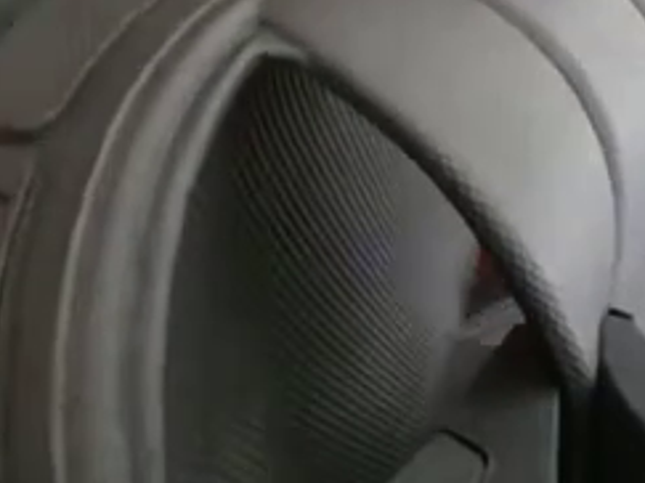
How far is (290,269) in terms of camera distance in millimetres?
154

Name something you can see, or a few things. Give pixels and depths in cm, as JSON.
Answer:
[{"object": "slide", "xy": [165, 234], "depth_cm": 10.4}]

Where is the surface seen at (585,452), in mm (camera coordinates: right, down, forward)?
(28, 23, 89)

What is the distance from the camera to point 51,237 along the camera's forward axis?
101 millimetres

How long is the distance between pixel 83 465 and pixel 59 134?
38 mm

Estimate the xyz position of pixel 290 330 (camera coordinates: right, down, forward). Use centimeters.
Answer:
(-0.5, 1.6, 15.6)

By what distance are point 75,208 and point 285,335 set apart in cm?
6.2

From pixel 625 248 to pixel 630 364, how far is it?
1.08 inches

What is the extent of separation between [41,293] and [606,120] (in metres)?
0.07

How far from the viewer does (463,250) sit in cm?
16.3

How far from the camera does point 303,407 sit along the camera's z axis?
0.522ft

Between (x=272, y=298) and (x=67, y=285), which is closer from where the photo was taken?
(x=67, y=285)

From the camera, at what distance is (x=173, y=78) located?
0.11 metres

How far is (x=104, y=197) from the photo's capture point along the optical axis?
10.1cm

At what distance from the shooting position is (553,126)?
0.329 feet

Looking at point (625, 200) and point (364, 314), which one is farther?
point (364, 314)

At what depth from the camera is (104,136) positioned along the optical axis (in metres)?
0.10
